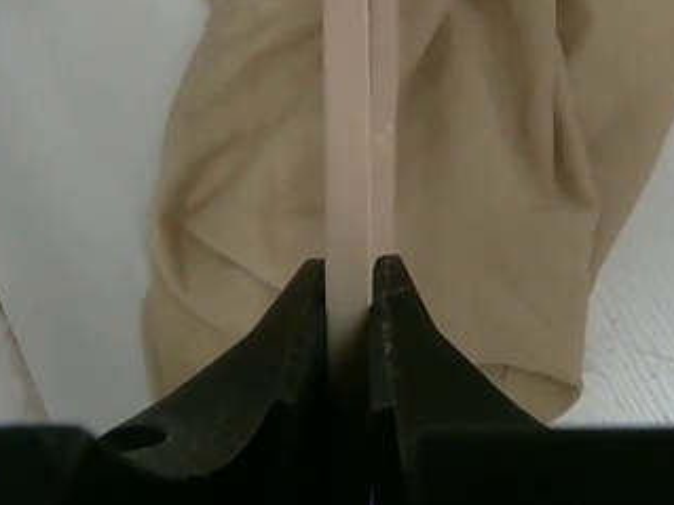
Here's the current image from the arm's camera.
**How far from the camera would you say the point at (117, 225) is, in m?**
0.332

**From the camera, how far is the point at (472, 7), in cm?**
28.7

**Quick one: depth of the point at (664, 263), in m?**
0.315

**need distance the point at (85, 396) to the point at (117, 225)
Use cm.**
6.5

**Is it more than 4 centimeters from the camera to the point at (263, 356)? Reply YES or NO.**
YES

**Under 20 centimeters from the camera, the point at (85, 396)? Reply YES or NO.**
NO

